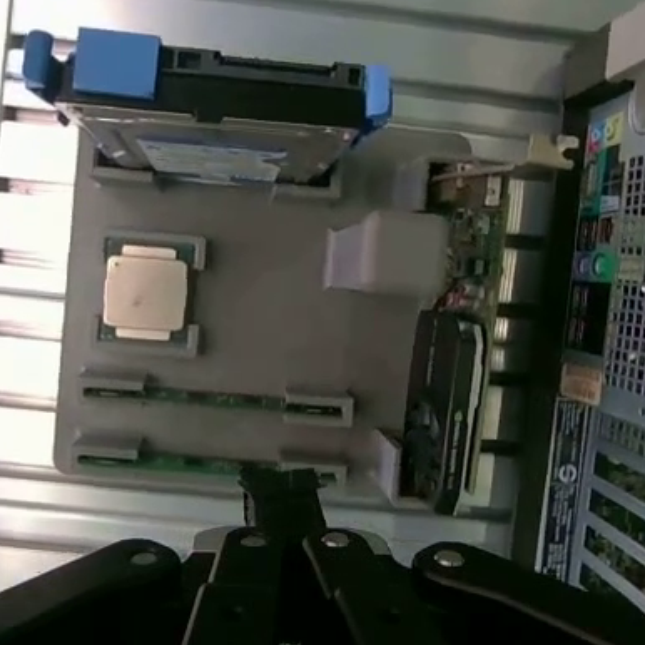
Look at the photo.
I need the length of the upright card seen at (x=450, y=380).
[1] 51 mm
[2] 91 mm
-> 2
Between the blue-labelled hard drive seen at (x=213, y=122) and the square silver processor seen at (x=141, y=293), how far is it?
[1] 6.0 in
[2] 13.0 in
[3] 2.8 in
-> 1
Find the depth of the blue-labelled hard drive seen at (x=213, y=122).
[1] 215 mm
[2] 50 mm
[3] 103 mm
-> 1
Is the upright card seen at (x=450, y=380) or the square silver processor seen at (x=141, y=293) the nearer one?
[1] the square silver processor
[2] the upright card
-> 2
